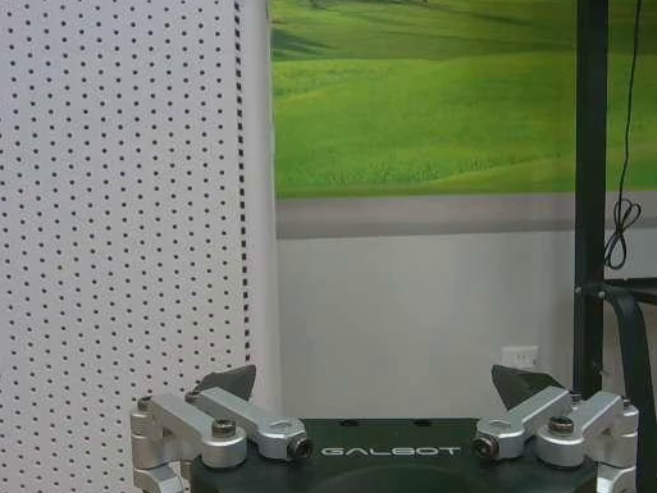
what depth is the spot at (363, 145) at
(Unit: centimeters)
106.9 cm
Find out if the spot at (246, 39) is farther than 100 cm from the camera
no
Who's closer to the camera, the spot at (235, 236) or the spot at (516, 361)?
the spot at (235, 236)
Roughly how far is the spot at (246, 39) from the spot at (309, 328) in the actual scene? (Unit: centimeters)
67.1 cm
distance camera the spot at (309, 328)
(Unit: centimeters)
108.4 cm
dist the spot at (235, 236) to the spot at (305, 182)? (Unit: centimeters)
54.1 cm
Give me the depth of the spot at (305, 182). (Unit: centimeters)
106.7 cm
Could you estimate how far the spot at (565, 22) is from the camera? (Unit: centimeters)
107.8 cm
